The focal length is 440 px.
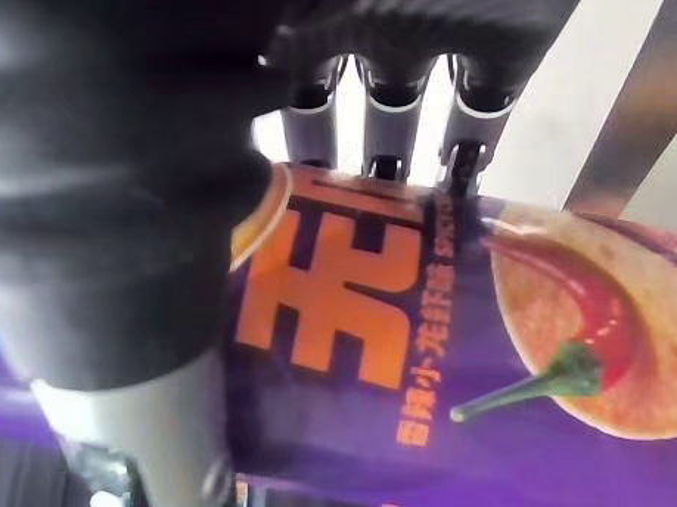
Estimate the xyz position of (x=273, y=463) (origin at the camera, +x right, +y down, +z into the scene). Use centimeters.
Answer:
(-1.2, 4.0, 8.2)

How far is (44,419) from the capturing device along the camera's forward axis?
0.280 ft

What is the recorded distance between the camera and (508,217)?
0.106 m

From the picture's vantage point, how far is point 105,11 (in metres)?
0.038

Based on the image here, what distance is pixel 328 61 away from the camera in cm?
10.0

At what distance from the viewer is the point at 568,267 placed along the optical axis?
0.317 feet

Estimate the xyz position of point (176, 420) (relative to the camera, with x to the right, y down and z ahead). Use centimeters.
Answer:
(-2.5, 2.5, 6.5)

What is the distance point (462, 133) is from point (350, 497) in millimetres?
92

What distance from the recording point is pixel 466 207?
4.22 inches

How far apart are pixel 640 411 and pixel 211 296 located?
8.3cm

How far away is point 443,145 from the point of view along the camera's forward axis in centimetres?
13.0

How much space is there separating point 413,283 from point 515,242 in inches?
1.02

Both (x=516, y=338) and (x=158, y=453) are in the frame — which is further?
(x=516, y=338)

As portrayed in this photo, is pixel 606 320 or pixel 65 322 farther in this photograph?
pixel 606 320

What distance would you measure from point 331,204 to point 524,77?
49mm

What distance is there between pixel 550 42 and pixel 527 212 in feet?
0.126

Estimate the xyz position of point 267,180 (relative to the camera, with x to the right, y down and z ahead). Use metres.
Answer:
(-0.010, -0.010, 0.061)

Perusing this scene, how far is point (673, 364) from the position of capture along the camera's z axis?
89 millimetres

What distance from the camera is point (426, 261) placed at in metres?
0.096

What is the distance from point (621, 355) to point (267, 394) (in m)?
0.070

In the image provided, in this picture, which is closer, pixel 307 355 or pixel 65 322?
pixel 65 322
